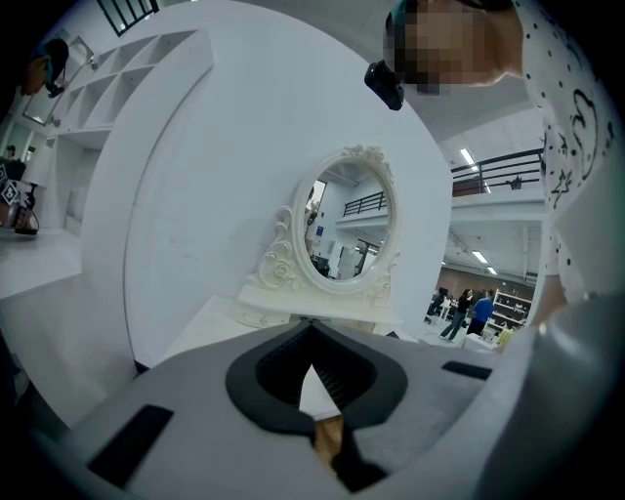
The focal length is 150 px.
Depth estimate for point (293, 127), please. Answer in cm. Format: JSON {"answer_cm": 54.1}
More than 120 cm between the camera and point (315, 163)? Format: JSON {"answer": false}
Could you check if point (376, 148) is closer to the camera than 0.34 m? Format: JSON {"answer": false}
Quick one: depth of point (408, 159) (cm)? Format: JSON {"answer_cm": 72.6}
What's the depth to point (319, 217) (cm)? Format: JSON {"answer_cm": 61.7}
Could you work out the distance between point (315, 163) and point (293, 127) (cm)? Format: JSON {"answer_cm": 20.5}
